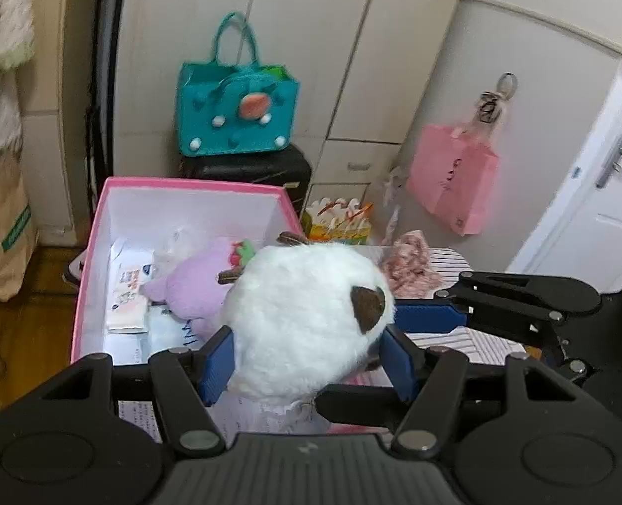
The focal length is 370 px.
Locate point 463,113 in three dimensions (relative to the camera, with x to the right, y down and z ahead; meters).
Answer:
(0.506, -0.459, 1.097)

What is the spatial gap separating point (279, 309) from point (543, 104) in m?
1.024

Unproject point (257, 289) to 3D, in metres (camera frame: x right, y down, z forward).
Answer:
(-0.021, 0.014, 0.143)

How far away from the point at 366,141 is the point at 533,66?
65.6 centimetres

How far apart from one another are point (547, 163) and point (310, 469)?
103.1cm

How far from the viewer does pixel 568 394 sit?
6.7 centimetres

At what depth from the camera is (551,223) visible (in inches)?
34.62

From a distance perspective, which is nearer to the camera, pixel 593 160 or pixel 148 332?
pixel 148 332

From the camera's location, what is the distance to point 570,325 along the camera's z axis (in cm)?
14.7

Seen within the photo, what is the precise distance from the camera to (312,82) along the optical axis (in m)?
1.052

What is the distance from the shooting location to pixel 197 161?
880mm

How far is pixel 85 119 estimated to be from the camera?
1023 millimetres

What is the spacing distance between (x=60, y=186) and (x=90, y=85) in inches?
13.72

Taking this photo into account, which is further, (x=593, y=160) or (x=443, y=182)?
(x=443, y=182)

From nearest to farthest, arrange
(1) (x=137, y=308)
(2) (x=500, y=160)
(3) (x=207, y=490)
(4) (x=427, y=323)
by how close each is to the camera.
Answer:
(3) (x=207, y=490) → (4) (x=427, y=323) → (1) (x=137, y=308) → (2) (x=500, y=160)

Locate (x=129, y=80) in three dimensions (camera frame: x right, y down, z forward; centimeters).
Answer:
(-47.4, -44.8, 81.4)

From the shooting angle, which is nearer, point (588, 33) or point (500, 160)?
point (588, 33)

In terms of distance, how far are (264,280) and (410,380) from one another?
6.8 cm

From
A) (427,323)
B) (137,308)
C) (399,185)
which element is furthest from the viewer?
(399,185)

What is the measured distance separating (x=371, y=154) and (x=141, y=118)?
827mm

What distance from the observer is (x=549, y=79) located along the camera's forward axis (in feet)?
2.545

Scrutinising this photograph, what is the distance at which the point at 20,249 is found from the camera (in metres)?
0.817

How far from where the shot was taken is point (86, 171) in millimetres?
1145
